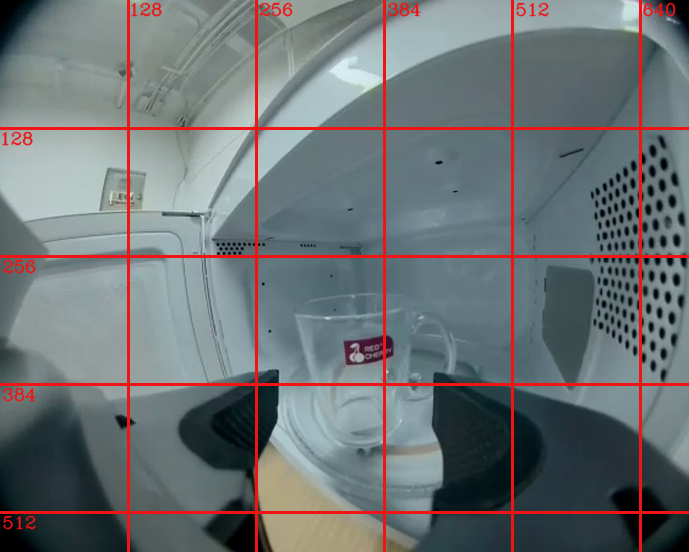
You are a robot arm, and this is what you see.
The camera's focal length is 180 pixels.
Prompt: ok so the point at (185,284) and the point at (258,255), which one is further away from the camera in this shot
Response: the point at (258,255)

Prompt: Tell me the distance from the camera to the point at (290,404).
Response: 15.9 centimetres

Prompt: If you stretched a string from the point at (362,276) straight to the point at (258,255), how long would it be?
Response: 20.3 centimetres

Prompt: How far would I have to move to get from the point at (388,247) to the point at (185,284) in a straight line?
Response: 30.0 centimetres

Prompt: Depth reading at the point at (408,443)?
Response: 10.1 centimetres

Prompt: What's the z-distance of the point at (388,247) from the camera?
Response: 32.3 centimetres

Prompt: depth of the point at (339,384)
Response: 10.0 centimetres

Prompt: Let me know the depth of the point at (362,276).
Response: 36.0 centimetres

